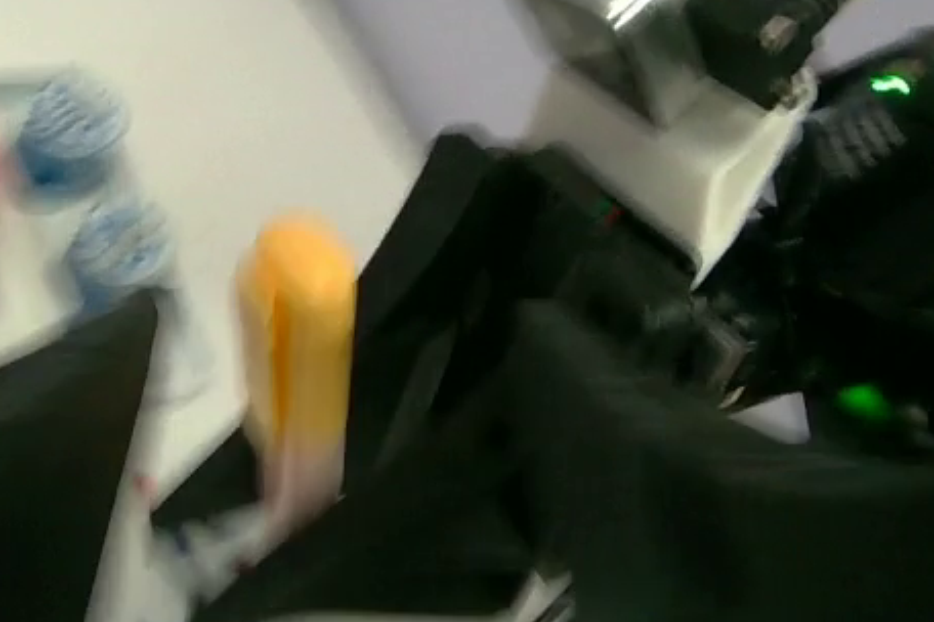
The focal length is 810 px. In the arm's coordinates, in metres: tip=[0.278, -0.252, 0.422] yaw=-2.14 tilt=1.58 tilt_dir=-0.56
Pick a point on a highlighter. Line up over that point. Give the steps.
Highlighter: at (295, 281)
Going straight down, the gripper lands at: (338, 312)
Gap right in the picture ≈ -0.013 m
Gap up in the picture ≈ -0.004 m
Picture right, in the arm's axes = (cos(yaw), sin(yaw)) = (cos(-2.14), sin(-2.14)) = (-0.539, -0.842)
Picture up, in the arm's axes = (-sin(yaw), cos(yaw)) = (0.842, -0.539)
Move = gap right * picture right + gap up * picture up = -0.013 * (-0.539, -0.842) + (-0.004) * (0.842, -0.539) = (0.004, 0.013) m
Target = tip + move = (0.278, -0.252) + (0.004, 0.013) = (0.282, -0.239) m
Length of the move = sqrt(0.004^2 + 0.013^2) = 0.014 m
Lined up to begin with (within 0.02 m)? 0.014 < 0.02, so yes
